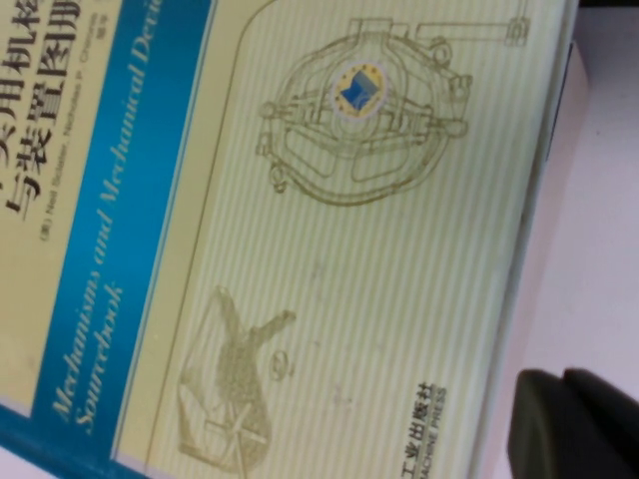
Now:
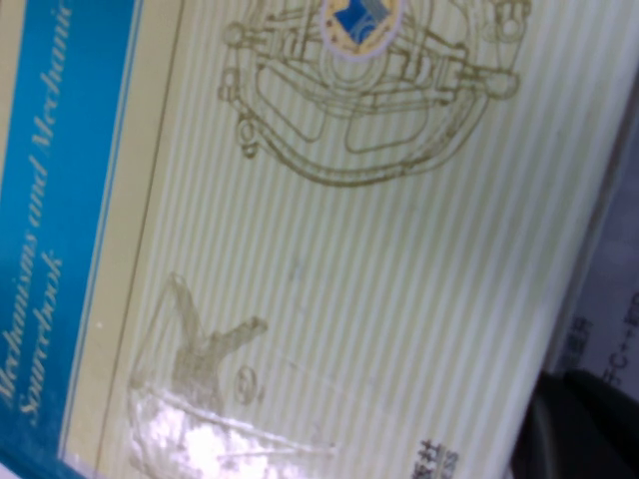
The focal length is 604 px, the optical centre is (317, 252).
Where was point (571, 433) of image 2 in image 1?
on the gripper
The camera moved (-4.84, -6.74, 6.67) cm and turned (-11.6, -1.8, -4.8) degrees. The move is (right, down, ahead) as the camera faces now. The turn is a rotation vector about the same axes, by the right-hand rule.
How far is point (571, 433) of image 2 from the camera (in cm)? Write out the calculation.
Match in image 1: it moves with the camera, so can't triangulate
Depth ≈ 9.1 cm
